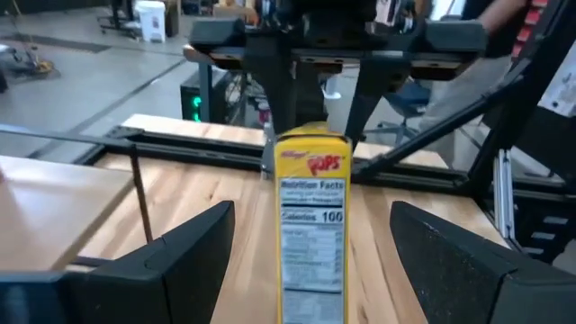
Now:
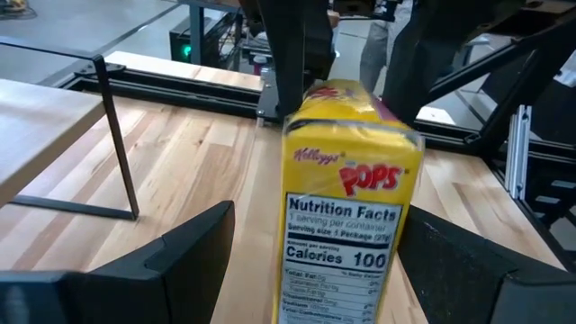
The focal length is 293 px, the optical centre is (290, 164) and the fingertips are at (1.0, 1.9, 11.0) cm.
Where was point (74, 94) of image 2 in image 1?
[109, 172]
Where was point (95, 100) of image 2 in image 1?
[127, 176]
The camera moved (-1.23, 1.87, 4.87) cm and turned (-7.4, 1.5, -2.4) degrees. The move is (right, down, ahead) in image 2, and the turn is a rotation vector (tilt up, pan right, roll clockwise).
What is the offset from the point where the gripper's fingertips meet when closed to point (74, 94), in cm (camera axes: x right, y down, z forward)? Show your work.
Match in image 1: (109, 172)
Lens distortion: small
Without the rotation = (109, 172) rotated by (7.4, -1.5, 2.4) degrees = (98, 126)
Parallax in y = 126 - 94 = 32 px
Pixels from centre = 126 - 164 = -38 px
Depth = (focal length * move down - pixels from centre * move ahead) / parallax = (293 * 1.87 - (-38) * 4.87) / 32 = (547.91 - (-185.06)) / 32 = 732.97 / 32 = 22.9 cm
Right of the camera ~ -17.1 cm
Down from the camera ~ -5.6 cm
Offset = (right, down, depth) - fingertips = (-17.1, -5.6, 22.9) - (1.0, 1.9, 11.0) = (-18.1, -7.5, 11.9) cm
Would the fingertips close on that exact spot? no
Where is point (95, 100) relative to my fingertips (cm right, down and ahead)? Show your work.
Match in image 1: (127, 176)
Lens distortion: small
Without the rotation = (127, 176) rotated by (7.4, -1.5, 2.4) degrees = (116, 131)
Parallax in y = 131 - 100 = 31 px
Pixels from centre = 131 - 164 = -33 px
Depth = (focal length * move down - pixels from centre * move ahead) / parallax = (293 * 1.87 - (-33) * 4.87) / 31 = (547.91 - (-160.71)) / 31 = 708.62 / 31 = 22.9 cm
Right of the camera ~ -15.4 cm
Down from the camera ~ -5.1 cm
Offset = (right, down, depth) - fingertips = (-15.4, -5.1, 22.9) - (1.0, 1.9, 11.0) = (-16.4, -7.0, 11.9) cm
Would the fingertips close on that exact spot? no
